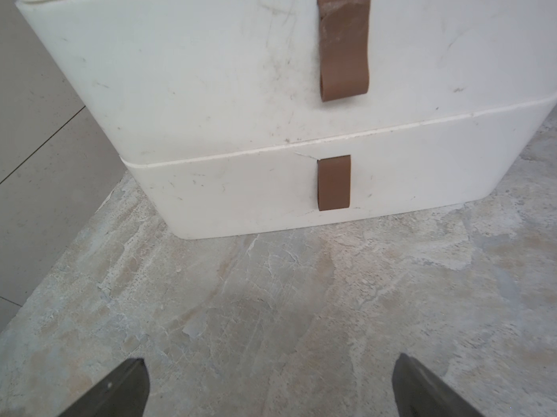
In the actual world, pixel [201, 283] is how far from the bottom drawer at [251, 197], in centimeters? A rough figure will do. Around 7 cm.
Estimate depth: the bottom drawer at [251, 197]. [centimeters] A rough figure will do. Around 18 cm.
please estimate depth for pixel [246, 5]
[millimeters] Around 102 mm.
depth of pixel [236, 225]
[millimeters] Around 199 mm.
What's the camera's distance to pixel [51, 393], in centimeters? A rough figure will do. Around 15 cm.
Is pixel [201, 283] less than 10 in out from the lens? Yes.
